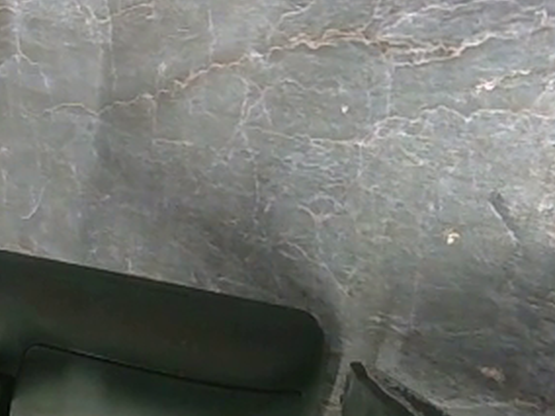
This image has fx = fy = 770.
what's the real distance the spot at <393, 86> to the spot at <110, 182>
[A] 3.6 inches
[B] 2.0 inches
A
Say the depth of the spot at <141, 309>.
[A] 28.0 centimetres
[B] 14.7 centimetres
B
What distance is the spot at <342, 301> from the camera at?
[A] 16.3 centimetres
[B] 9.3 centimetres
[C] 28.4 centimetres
A
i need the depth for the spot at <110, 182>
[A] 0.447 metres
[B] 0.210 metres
B
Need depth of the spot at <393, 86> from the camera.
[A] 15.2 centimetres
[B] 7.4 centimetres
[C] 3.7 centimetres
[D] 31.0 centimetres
A
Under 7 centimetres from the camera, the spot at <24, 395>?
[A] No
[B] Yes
A
